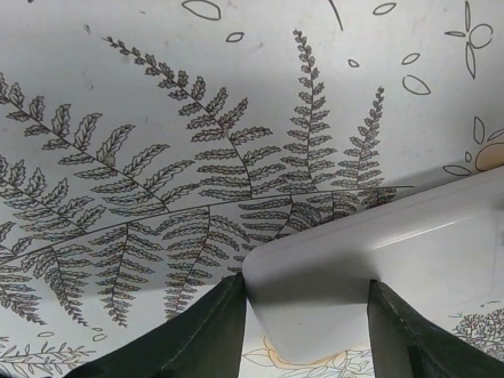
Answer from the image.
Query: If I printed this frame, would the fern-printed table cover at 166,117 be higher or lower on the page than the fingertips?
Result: higher
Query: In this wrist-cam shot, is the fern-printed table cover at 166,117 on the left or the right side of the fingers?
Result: left
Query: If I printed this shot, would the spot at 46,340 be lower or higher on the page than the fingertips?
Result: lower
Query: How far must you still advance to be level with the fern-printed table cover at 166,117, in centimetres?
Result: 1.5 cm
